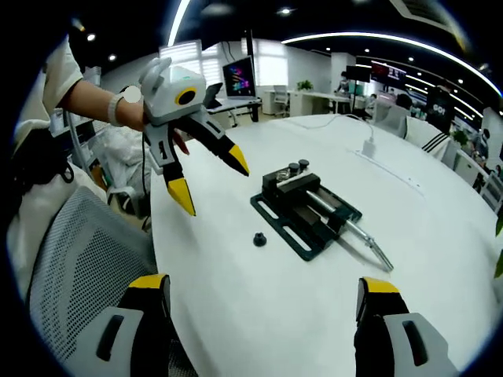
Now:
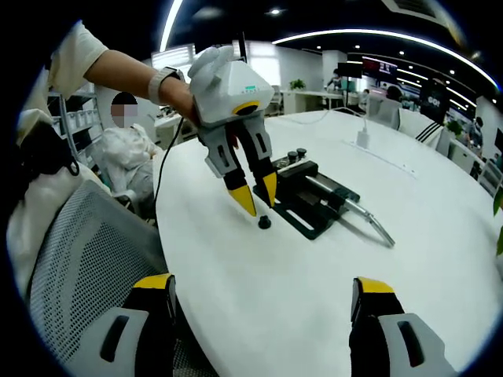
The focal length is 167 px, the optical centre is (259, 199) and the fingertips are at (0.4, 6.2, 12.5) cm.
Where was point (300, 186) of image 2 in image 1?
[300, 201]
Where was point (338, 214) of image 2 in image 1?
[337, 234]
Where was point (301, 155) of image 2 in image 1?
[303, 168]
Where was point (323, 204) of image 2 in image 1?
[323, 222]
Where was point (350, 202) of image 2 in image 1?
[351, 223]
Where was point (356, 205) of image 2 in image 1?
[357, 227]
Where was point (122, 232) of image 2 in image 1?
[116, 239]
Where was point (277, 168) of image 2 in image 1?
[277, 181]
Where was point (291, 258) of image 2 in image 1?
[285, 279]
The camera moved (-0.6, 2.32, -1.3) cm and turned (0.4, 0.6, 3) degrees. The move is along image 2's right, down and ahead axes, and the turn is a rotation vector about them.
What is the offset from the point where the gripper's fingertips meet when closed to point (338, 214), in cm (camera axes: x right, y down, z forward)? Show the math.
In image 1: (337, 234)
Lens distortion: too large to triangulate
Depth by eye ≈ 22.3 cm
Right of the camera ≈ 11.5 cm
Down from the camera ≈ 2.1 cm
From the fingertips = (right, down, depth) − fingertips = (11.5, 2.1, 22.3) − (0.4, 6.2, 12.5) = (11.1, -4.1, 9.8) cm
Is that point where the fingertips would close? no
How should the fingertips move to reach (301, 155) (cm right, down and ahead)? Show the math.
In image 1: (303, 168)
Lens distortion: too large to triangulate
Depth by eye ≈ 28.5 cm
Right of the camera ≈ 7.5 cm
Down from the camera ≈ -7.8 cm
From the fingertips = (right, down, depth) − fingertips = (7.5, -7.8, 28.5) − (0.4, 6.2, 12.5) = (7.1, -14.0, 16.0) cm
Is that point where the fingertips would close? no
